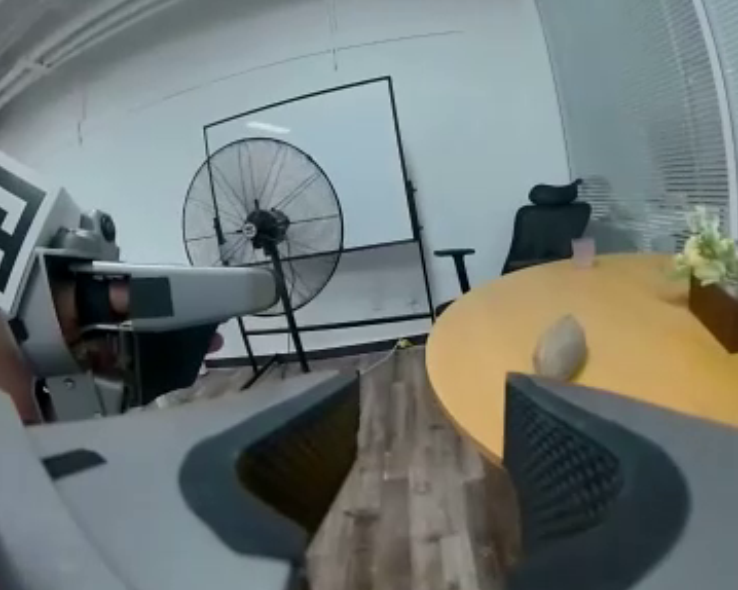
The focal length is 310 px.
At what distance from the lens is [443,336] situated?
70.4 centimetres

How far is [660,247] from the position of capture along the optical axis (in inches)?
35.26

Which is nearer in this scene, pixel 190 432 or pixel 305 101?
pixel 190 432

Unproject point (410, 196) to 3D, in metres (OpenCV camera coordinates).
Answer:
(0.202, -0.497, 1.506)

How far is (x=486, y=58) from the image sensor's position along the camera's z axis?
1.466 meters

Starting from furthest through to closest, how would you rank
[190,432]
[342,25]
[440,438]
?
[342,25]
[440,438]
[190,432]

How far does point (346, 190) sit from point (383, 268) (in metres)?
0.587

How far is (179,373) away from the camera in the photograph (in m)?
0.210

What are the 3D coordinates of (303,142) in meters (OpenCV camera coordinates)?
(-0.379, -0.800, 1.546)

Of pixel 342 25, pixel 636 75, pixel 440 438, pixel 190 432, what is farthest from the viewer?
pixel 342 25

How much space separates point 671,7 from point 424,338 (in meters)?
2.175

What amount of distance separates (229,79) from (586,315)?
2.443 meters

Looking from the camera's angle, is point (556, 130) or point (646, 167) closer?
point (646, 167)

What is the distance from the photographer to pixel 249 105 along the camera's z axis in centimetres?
182.1

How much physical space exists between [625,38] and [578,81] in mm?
426

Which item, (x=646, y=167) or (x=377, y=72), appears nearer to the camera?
(x=646, y=167)

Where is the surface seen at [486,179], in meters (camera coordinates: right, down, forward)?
(0.703, -0.685, 1.689)

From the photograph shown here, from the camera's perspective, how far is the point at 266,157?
1209mm

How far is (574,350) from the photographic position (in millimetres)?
440

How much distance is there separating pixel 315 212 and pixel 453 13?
1.625 m

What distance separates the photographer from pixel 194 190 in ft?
5.163

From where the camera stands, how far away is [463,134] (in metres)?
1.637

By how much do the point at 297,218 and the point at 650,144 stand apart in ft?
4.856
